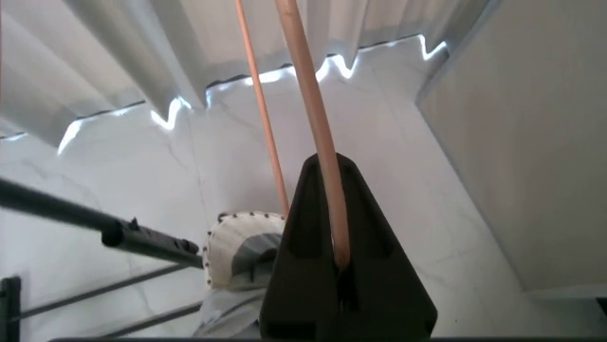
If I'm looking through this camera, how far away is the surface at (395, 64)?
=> around 53.5 in
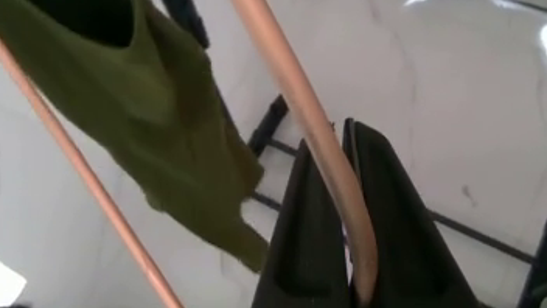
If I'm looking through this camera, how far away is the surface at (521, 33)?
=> around 53.1 in
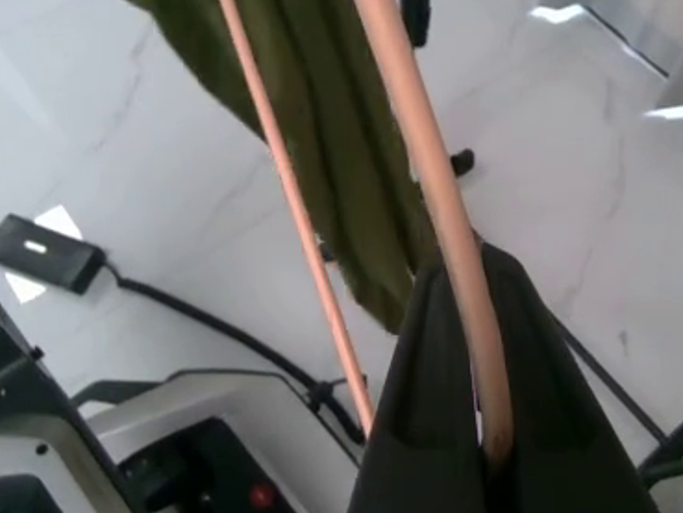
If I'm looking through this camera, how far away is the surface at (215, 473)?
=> around 33.4 in
